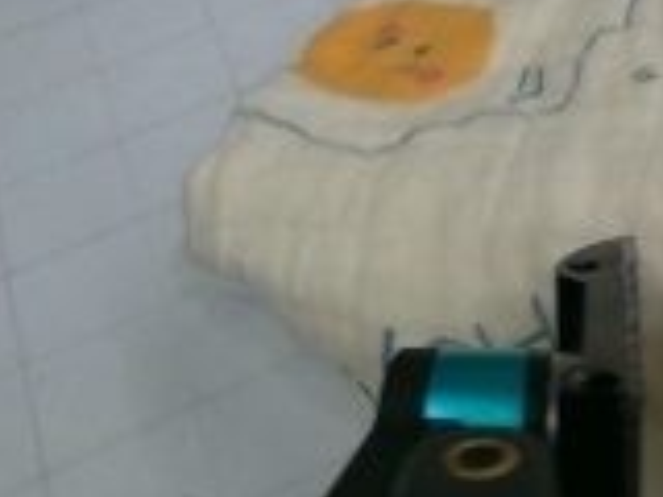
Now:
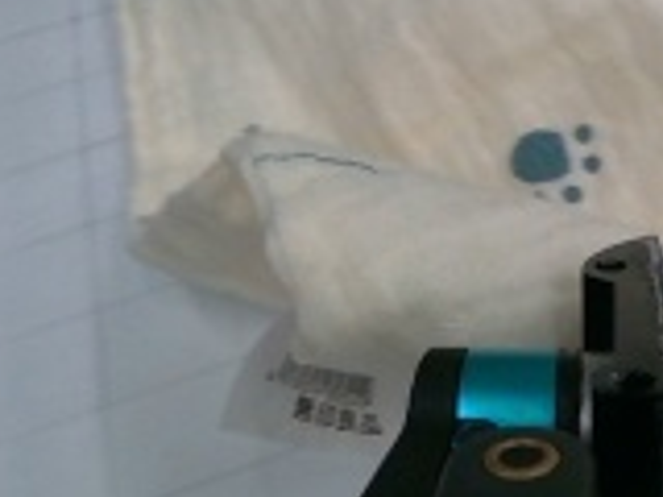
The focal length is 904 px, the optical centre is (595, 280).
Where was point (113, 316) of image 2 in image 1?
out of view
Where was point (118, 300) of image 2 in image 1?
out of view
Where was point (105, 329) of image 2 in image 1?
out of view
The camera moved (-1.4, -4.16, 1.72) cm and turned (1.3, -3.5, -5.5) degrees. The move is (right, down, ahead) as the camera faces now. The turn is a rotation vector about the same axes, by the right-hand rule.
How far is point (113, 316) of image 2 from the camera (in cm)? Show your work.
In image 1: out of view, so can't triangulate
Depth: about 15.8 cm
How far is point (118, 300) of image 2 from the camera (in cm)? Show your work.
In image 1: out of view, so can't triangulate
Depth: about 16.0 cm
